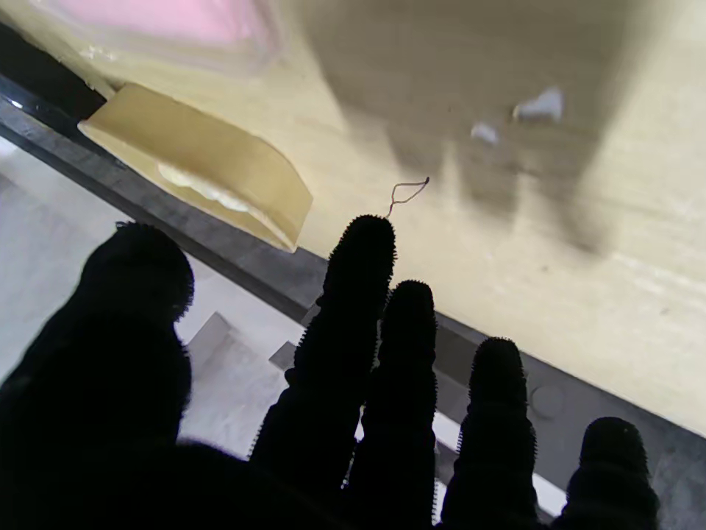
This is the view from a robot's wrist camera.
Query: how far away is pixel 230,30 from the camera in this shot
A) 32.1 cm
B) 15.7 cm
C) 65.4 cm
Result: B
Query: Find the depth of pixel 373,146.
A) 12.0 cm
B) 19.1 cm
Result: B
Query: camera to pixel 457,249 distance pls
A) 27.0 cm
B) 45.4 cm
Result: A
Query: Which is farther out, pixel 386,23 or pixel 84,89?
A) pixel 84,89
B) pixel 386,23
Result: A
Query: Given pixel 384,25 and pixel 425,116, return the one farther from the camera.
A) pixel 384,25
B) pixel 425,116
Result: B
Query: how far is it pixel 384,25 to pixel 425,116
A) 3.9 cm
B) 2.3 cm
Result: A
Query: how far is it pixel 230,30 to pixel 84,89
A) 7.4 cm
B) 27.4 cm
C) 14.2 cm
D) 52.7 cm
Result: B
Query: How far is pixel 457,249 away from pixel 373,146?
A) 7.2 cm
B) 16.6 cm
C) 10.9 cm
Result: C
